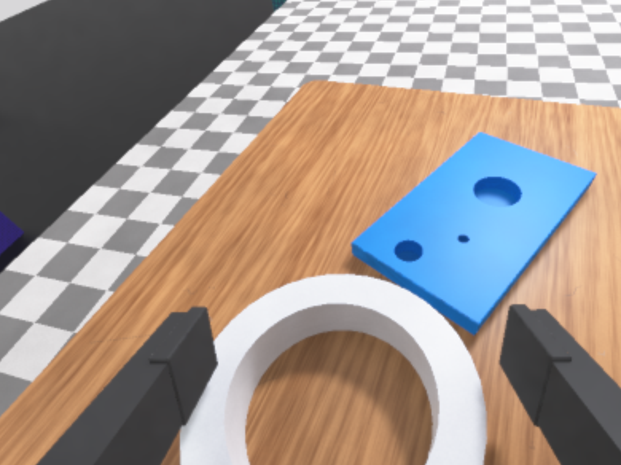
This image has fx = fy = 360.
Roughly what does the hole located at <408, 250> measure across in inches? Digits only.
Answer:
0.6
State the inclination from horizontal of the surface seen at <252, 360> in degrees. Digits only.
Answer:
89
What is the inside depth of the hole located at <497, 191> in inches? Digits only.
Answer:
0.4
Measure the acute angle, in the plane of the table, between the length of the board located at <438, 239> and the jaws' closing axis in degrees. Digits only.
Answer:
47
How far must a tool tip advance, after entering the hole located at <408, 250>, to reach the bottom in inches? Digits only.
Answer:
0.4
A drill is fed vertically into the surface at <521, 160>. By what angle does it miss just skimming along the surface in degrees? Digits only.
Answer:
90
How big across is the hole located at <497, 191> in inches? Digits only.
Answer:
1.0
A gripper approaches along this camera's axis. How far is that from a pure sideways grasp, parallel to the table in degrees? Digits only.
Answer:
45
